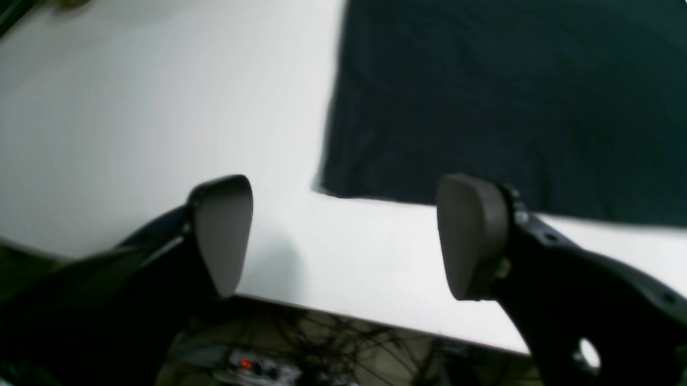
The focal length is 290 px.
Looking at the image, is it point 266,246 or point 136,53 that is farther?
point 136,53

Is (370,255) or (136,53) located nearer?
(370,255)

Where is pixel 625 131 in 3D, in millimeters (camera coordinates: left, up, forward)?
(-235, 56, 245)

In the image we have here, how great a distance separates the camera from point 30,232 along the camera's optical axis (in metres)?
0.21

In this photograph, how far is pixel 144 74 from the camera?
0.30 meters

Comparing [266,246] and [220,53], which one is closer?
[266,246]

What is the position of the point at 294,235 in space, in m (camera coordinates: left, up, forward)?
(0.038, -0.027, 0.205)

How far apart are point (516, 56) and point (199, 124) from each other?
1.046 ft

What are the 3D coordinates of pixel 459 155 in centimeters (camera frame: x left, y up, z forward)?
(-8.9, 3.3, 23.6)

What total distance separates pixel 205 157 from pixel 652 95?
408mm

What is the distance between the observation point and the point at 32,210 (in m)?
0.22

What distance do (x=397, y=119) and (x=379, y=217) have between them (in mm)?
98

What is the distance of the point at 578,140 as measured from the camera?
0.24 m

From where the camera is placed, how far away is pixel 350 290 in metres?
0.19

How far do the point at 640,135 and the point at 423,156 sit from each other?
18.7cm

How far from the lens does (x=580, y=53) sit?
0.983 feet

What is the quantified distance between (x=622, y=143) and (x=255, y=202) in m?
0.30

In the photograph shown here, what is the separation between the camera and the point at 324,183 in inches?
8.91

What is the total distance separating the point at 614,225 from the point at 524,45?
8.25 inches

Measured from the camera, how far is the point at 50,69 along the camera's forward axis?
1.028 feet

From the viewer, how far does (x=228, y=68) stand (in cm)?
30.1
